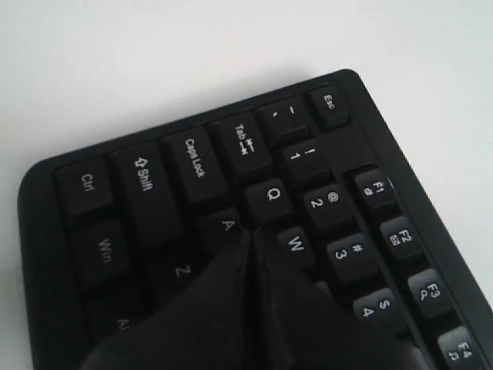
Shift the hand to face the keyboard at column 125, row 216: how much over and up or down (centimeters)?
left by 4.3 cm; up by 1.3 cm

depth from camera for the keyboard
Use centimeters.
13.0 cm

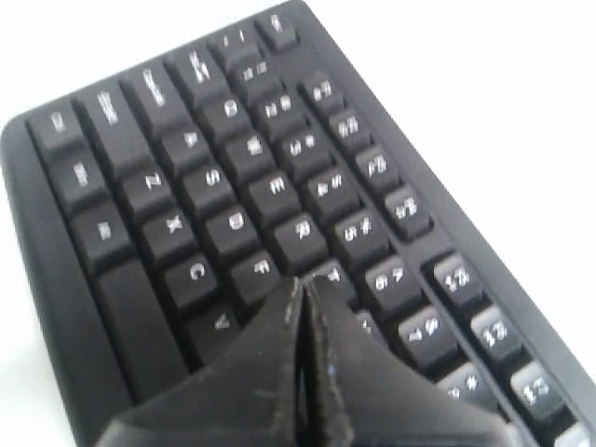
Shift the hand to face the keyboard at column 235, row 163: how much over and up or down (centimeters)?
left by 2.4 cm; up by 2.9 cm

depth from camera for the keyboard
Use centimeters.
16.7 cm

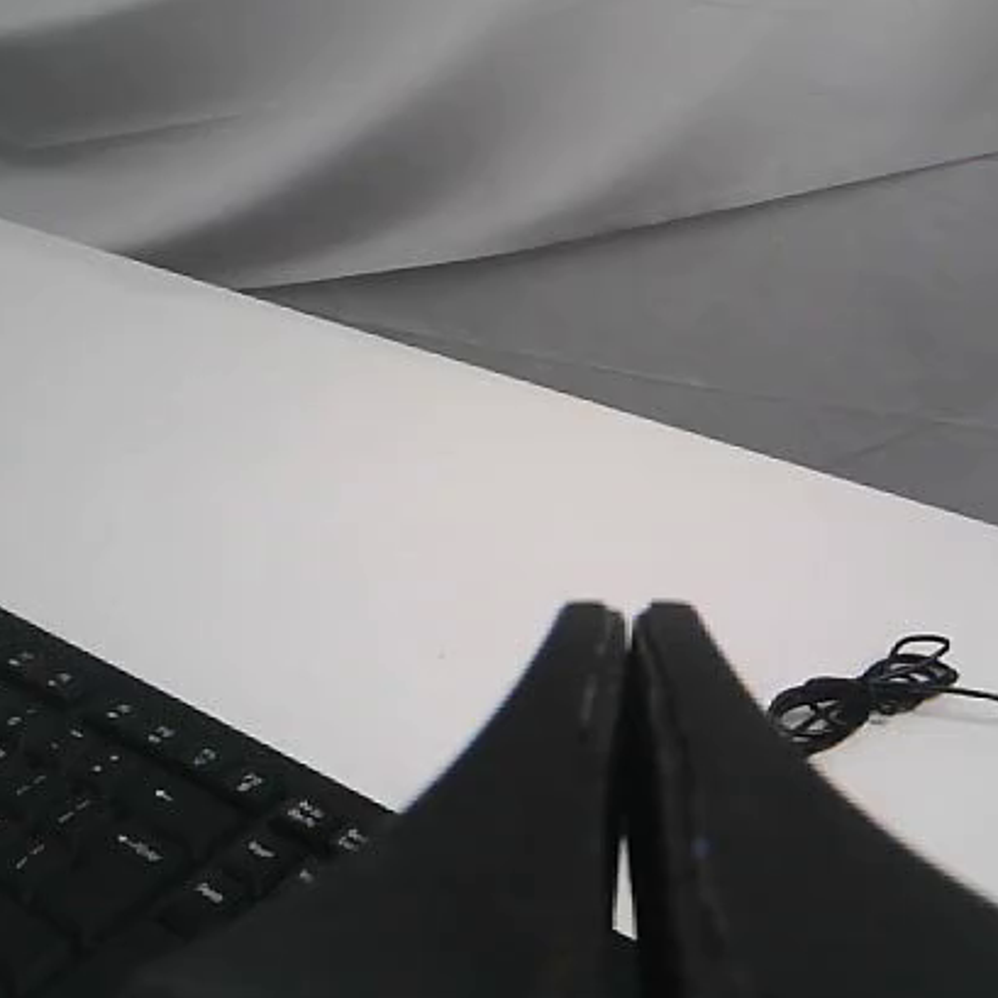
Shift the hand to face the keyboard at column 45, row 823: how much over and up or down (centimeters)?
left by 16.3 cm; down by 16.0 cm

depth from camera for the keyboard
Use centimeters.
35.1 cm

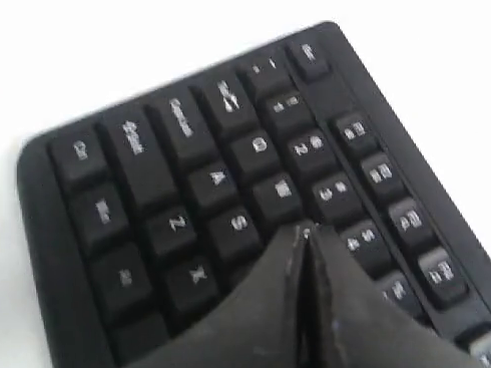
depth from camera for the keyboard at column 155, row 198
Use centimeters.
17.4 cm

